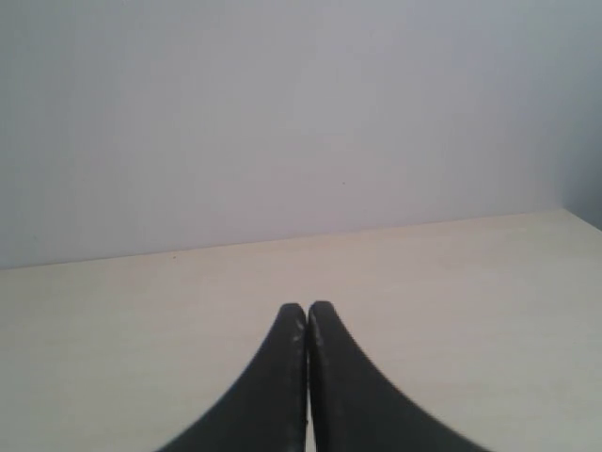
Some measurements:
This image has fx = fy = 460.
- far object the point at (498, 261) vs the point at (549, 360): the point at (498, 261)
- far object the point at (370, 90) vs the point at (274, 334): the point at (370, 90)
- far object the point at (21, 198) vs the point at (124, 306): the point at (21, 198)
- camera range to the point at (388, 52): 596 millimeters
